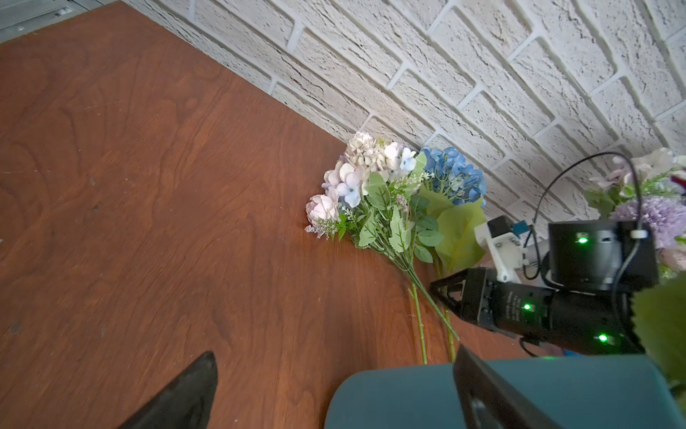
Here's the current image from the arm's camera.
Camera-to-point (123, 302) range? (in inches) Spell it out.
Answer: Seven inches.
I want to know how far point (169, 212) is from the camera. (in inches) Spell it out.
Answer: Nine inches.
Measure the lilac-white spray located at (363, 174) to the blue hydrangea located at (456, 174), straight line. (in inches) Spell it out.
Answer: Ten inches.
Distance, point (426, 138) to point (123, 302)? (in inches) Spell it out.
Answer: Twenty inches.
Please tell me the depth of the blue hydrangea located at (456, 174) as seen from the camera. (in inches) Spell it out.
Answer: Eighteen inches.
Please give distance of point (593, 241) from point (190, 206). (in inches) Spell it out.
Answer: Fifteen inches.
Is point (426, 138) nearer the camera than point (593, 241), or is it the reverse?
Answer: Point (593, 241).
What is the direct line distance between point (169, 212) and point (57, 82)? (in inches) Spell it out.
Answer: Seven inches.
